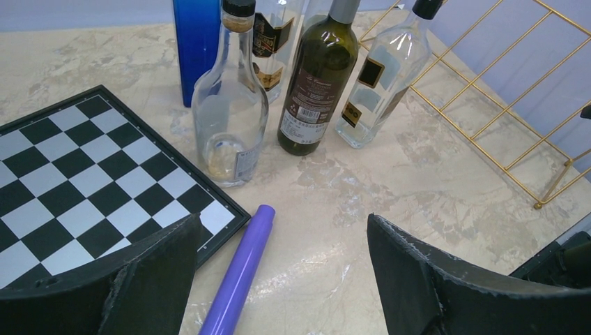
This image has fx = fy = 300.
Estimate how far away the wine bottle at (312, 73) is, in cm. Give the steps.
Real size ≈ 6.9 cm
Edge pixels: (293, 69), (346, 82)
Size in the image = √((346 − 293)² + (82 − 69)²) = 55 px
Distance from the camera = focal length × real size ÷ size in the image = 300 × 6.9 ÷ 55 = 37.6 cm
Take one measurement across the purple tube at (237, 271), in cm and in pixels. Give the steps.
Real size ≈ 3.1 cm
Edge pixels: (228, 267), (253, 278)
Size in the image = √((253 − 228)² + (278 − 267)²) = 27 px
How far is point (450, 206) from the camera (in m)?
0.510
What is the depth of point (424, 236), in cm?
46.6
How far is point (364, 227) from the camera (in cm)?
45.0
